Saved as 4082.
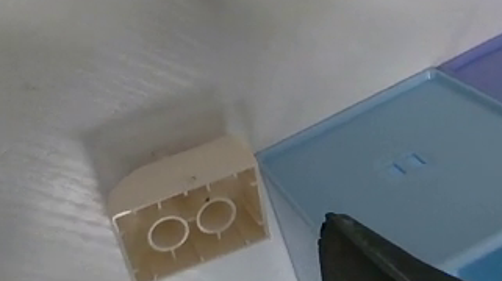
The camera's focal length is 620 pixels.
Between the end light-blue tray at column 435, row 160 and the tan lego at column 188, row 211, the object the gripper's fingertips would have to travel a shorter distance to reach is the tan lego.
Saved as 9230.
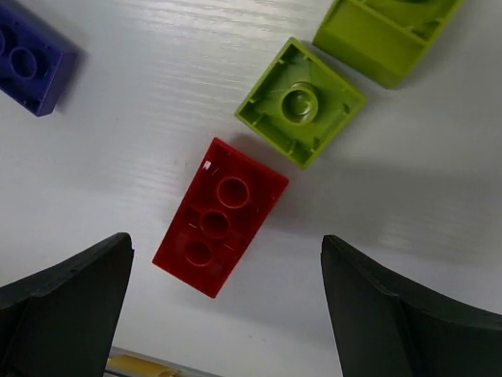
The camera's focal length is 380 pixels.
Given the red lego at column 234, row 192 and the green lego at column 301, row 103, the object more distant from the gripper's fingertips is the green lego.
